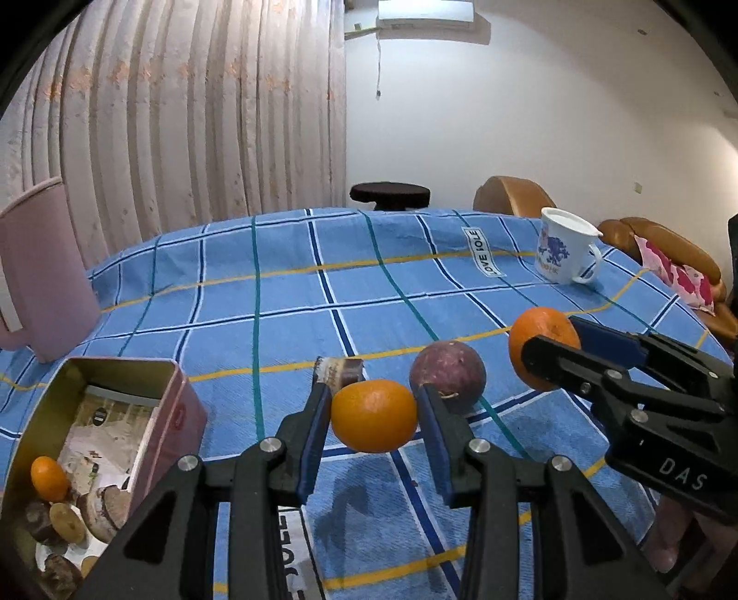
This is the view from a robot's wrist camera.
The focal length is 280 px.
Point to the round purple fruit.
Answer: <448, 376>
What's the depth to the blue checked tablecloth at <286, 296>?
Answer: 11.7 inches
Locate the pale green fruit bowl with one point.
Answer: No pale green fruit bowl in view, so I can't say.
Find an open pink tin. Give the pixel, then the depth in inches.
Answer: <180, 406>, 5.3 inches
Tell me the distance between the surface at <298, 108> and the surface at <423, 268>.
Answer: 73.1 inches
Which one is more distant from the lens: the surface at <327, 89> or the surface at <559, 196>?
Answer: the surface at <559, 196>
